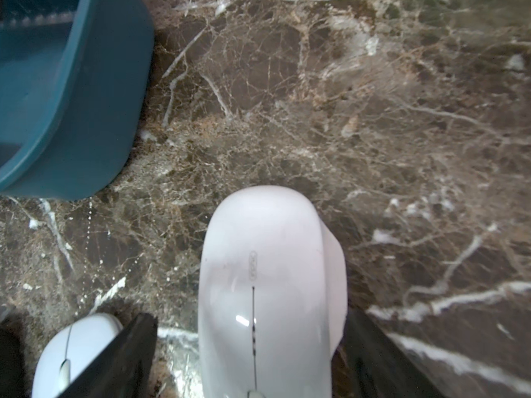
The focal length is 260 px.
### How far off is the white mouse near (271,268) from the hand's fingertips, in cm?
2.3 cm

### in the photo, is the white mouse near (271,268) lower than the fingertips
no

